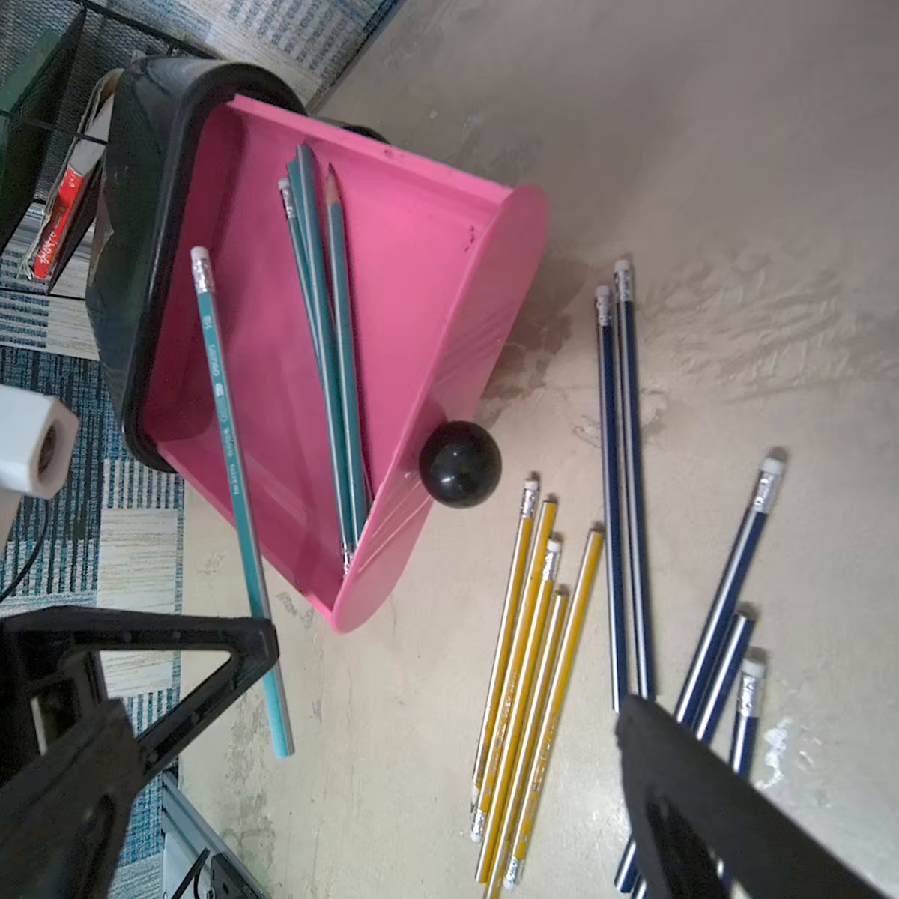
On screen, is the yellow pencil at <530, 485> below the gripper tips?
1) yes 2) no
2)
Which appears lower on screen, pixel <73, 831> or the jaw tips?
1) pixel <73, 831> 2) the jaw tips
1)
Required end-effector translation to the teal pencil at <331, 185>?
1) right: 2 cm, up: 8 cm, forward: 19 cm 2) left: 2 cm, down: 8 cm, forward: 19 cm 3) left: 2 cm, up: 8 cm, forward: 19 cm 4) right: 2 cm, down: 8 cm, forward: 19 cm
3)
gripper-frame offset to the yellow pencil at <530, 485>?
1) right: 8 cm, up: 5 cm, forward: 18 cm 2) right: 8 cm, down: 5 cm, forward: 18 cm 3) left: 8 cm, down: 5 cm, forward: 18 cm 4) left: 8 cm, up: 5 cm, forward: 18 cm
2)
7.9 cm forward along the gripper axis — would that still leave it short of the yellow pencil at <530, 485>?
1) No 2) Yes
2)
